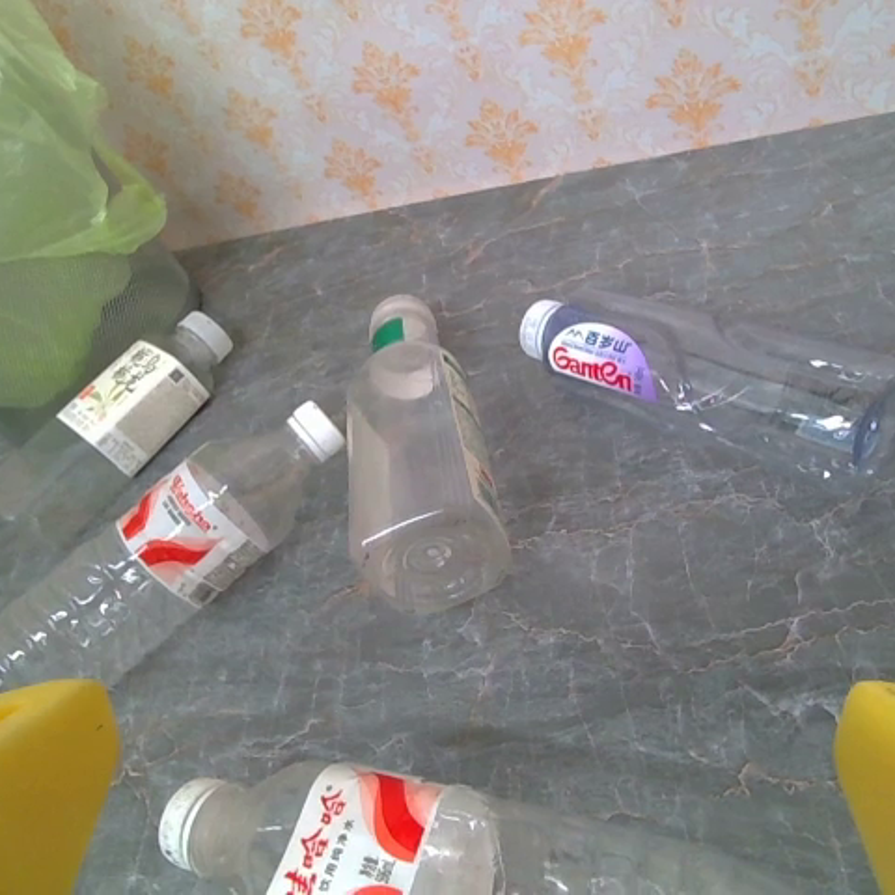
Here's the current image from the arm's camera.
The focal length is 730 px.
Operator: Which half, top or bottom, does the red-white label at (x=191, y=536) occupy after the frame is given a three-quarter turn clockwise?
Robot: bottom
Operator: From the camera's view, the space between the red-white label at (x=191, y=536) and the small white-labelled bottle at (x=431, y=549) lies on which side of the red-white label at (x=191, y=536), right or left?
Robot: right
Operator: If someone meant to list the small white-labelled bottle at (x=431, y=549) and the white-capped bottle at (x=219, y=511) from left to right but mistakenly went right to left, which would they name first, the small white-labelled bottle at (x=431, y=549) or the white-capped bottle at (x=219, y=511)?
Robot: the small white-labelled bottle
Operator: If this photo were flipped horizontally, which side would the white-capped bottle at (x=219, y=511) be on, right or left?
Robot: right
